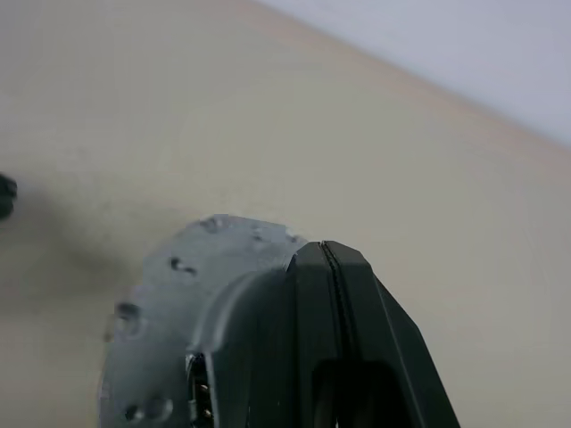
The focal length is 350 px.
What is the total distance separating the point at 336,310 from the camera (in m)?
0.066

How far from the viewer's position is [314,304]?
6.6 centimetres

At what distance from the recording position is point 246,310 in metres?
0.080

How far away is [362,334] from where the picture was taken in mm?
61

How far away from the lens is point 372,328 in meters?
0.062

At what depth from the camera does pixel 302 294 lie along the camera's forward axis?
67 millimetres

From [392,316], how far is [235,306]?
3.6 centimetres

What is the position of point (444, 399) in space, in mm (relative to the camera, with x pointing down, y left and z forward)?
(30, -26, 57)

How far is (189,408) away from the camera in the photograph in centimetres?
7.6

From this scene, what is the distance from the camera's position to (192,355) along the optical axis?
84mm

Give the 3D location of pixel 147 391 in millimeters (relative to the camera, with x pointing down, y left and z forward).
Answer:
(41, 31, 81)

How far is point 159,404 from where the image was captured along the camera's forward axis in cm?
7.9

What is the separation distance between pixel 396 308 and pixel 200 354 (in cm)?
4.7

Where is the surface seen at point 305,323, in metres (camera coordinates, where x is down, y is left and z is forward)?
(0.019, -0.004, 0.062)
